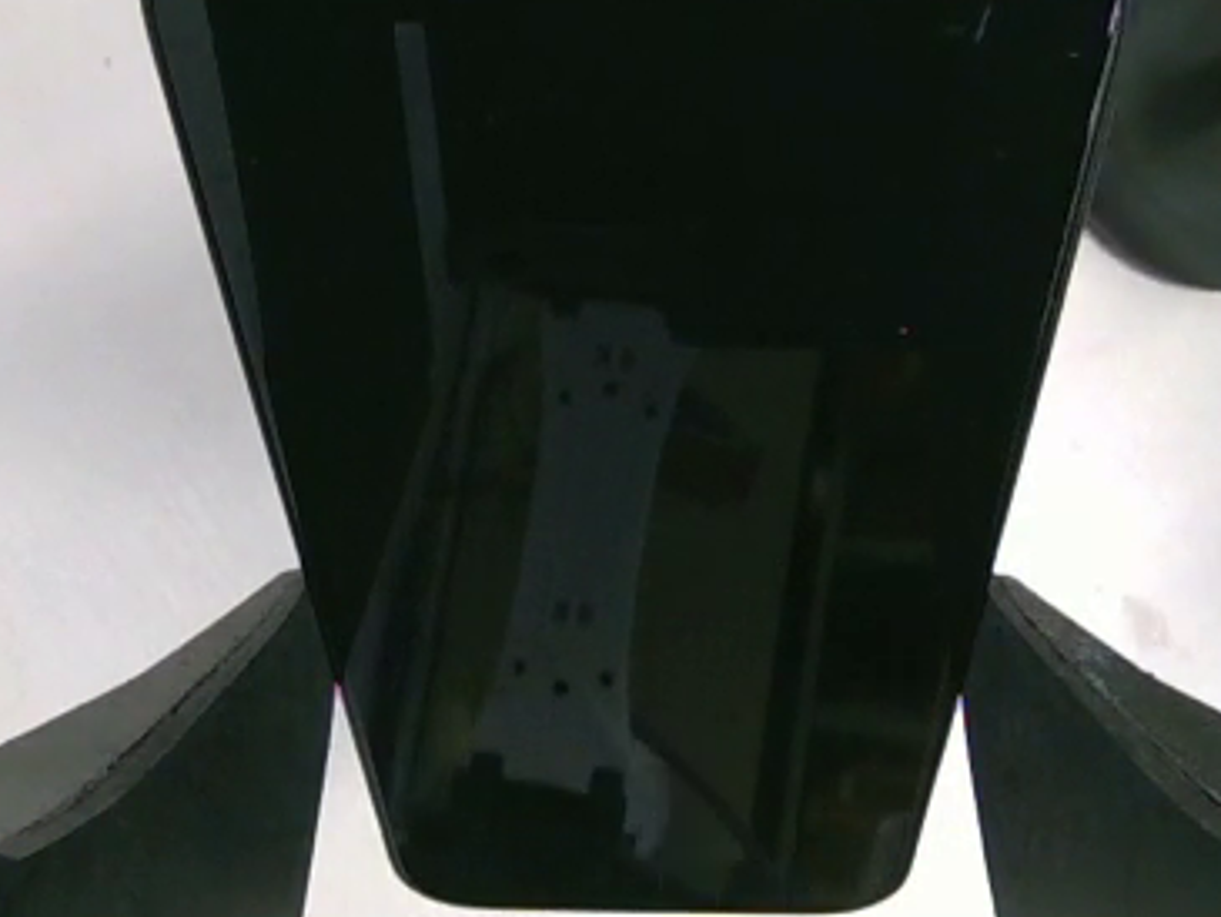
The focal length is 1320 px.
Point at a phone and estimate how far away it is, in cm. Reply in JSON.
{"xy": [643, 155], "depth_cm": 9.9}
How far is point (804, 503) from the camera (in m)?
0.126
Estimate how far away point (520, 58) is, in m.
0.093
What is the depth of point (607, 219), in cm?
10.3
